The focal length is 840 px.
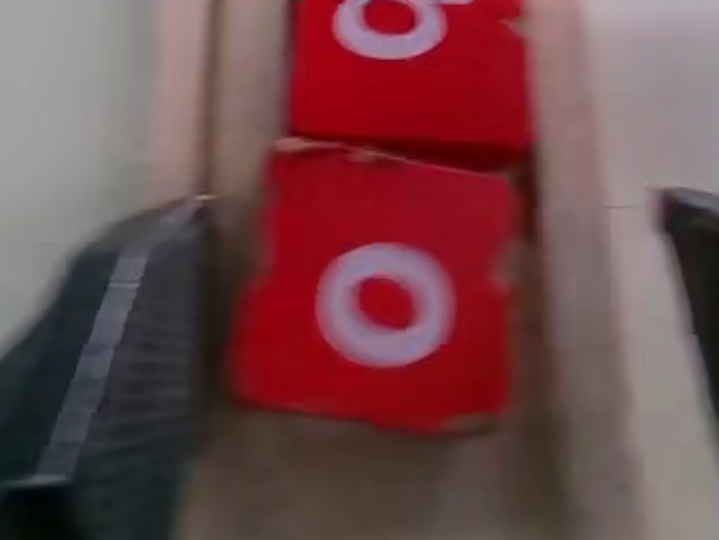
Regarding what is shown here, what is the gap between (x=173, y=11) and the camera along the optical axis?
0.114 m

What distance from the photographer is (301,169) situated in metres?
0.099

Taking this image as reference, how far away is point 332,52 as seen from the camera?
0.104 m

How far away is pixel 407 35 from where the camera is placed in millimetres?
106

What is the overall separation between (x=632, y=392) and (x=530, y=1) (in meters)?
0.055

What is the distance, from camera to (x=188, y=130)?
0.357ft

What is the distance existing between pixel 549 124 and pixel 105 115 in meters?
0.060

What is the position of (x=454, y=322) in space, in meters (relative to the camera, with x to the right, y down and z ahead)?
(0.010, 0.006, 0.093)

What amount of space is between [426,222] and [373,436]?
0.082ft

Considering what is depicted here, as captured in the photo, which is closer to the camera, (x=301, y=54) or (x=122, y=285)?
(x=122, y=285)

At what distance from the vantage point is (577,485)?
9.9cm

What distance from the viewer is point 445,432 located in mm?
90

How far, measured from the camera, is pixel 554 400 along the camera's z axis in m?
0.102

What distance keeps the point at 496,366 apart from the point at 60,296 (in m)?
0.045

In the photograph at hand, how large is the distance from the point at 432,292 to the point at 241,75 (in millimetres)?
41

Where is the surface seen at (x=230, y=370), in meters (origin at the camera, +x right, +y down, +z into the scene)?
(-0.014, 0.011, 0.093)

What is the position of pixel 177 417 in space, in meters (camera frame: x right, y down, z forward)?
(-0.018, 0.014, 0.086)

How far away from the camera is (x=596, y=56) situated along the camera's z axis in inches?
4.80

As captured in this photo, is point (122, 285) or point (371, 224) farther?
point (371, 224)

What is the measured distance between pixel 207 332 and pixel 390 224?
0.025 meters
